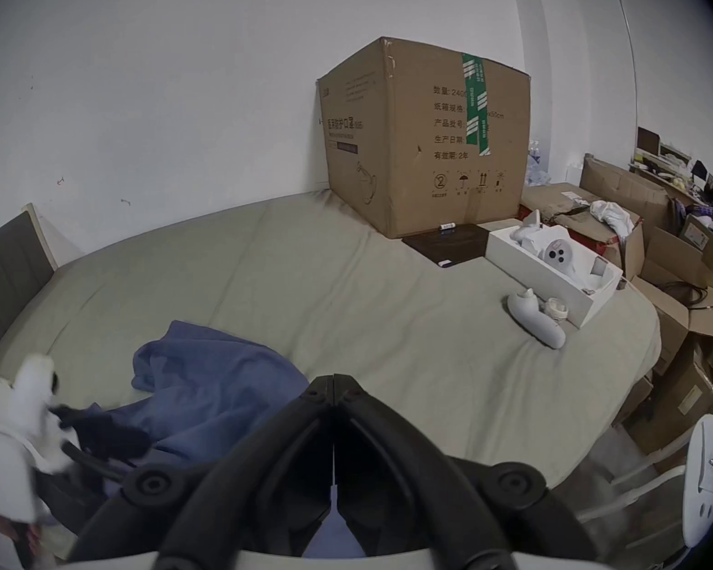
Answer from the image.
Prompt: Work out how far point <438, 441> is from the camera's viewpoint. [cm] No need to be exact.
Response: ~25 centimeters

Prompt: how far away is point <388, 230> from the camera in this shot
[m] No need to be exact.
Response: ~0.66 meters

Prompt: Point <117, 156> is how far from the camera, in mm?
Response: ~665 millimeters

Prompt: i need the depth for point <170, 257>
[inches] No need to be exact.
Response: ~25 inches

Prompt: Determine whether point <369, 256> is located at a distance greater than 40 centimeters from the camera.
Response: yes

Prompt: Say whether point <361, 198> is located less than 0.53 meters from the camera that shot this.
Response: no

